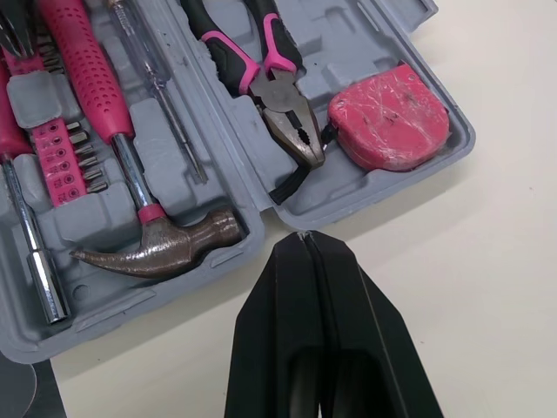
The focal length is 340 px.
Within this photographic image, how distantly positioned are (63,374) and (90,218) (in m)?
0.071

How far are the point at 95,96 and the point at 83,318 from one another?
111mm

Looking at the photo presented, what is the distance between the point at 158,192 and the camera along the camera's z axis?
16.3 cm

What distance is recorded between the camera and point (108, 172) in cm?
17.2

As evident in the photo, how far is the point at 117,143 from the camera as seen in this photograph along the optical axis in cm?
17.2

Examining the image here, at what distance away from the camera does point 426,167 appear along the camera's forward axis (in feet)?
0.565

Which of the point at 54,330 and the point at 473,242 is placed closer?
the point at 54,330

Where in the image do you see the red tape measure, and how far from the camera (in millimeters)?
(386, 104), 179 millimeters

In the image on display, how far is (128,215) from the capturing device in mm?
160

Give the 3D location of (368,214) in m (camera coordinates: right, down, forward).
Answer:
(0.049, 0.002, 0.185)

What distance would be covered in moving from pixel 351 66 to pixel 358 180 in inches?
2.69

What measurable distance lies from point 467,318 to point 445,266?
28mm

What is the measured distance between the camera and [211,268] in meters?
0.150

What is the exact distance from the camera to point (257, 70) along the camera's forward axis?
0.187 metres

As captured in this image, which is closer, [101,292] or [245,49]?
[101,292]

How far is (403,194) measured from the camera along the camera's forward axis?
0.190 metres

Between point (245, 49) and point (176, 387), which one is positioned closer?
point (176, 387)

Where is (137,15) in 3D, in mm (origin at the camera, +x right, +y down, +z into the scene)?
(-83, -115, 198)
